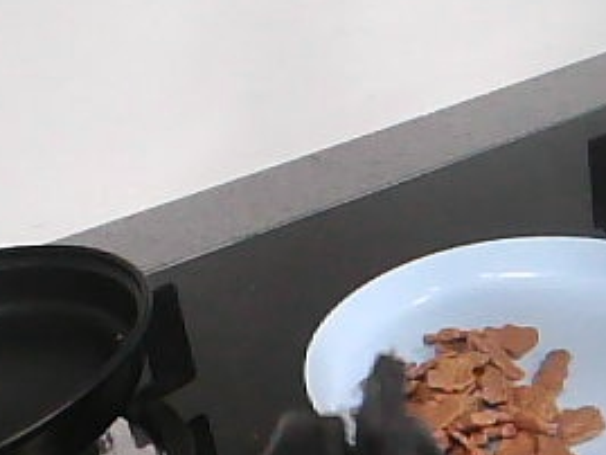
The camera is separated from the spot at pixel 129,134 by 0.704 meters.
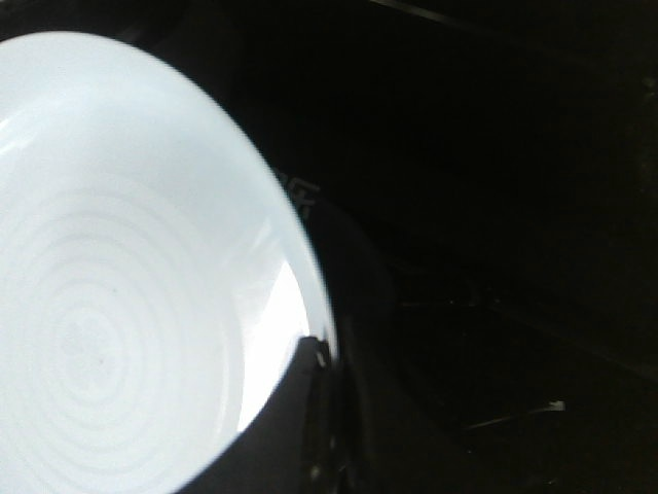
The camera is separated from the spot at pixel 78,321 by 0.148 meters.
